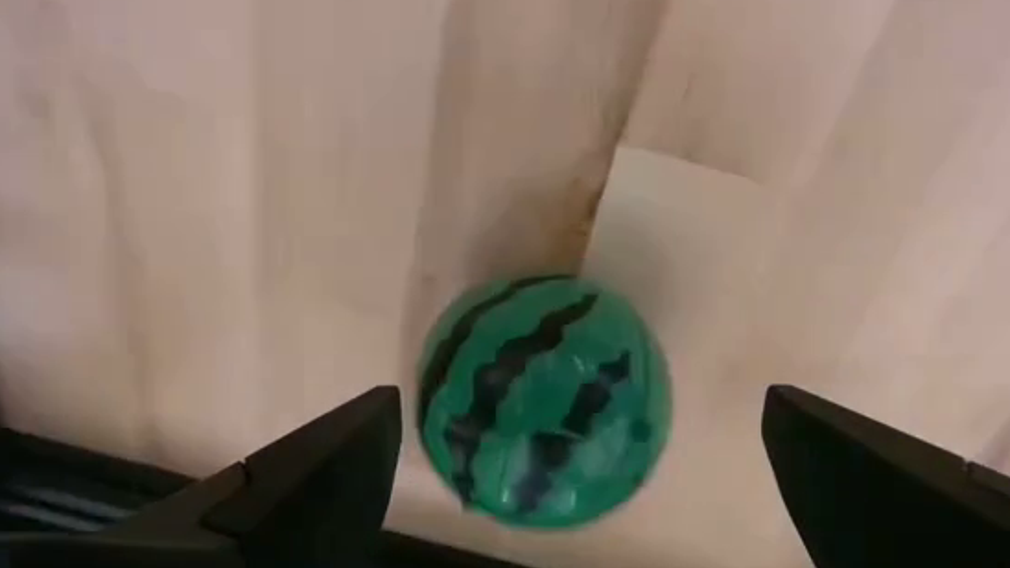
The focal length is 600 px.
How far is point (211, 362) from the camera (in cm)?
19.4
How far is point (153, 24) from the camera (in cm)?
14.2
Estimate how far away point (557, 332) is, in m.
0.12
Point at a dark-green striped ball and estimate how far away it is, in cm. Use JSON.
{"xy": [539, 404], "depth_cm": 11.6}
